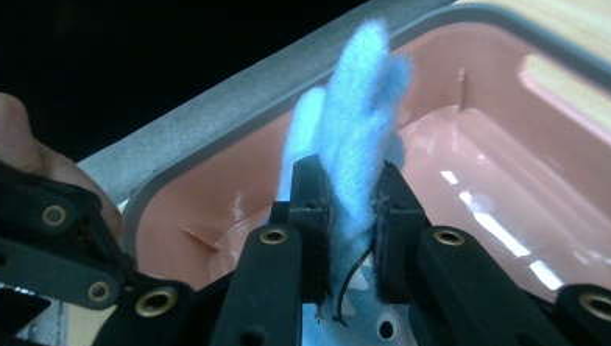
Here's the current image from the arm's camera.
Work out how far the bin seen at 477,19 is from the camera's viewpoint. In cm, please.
20.5 cm.
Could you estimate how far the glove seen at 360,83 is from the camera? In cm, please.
8.6 cm.
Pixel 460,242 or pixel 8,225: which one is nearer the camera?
Pixel 460,242.
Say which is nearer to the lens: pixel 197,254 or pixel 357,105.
Pixel 357,105.
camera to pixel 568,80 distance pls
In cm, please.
25.4 cm.
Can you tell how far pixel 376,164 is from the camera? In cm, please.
8.6 cm.
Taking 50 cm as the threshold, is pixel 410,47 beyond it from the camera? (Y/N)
N.
